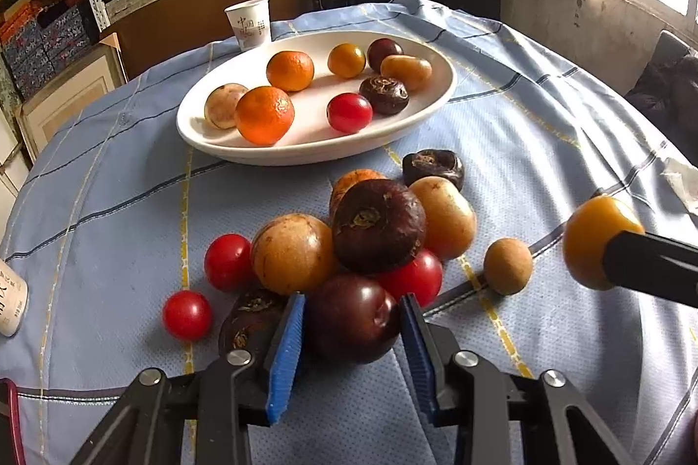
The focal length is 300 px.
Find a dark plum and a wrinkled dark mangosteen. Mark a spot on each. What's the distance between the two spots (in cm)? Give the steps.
Dark plum: at (354, 319), depth: about 9.6 cm
Wrinkled dark mangosteen: at (378, 226), depth: about 12.2 cm
Gap across the image: about 3.2 cm
Depth gap = 12.2 - 9.6 = 2.6 cm
Straight-line distance = sqrt(gap across the image^2 + depth gap^2) = sqrt(3.2^2 + 2.6^2) = 4.1 cm
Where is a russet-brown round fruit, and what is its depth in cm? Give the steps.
Pixel: (292, 253)
Edges: (251, 263), (332, 245)
Span in pixels = sqrt((332 - 251)^2 + (263 - 245)^2) = 83 px
True span: about 3.7 cm
Distance = focal length * true span / span in pixels = 300 * 3.7 / 83 = 13.4 cm
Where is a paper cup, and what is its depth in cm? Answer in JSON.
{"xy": [249, 22], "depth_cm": 36.7}
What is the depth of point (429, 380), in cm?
7.2
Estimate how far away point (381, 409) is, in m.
0.113
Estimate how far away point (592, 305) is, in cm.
12.8
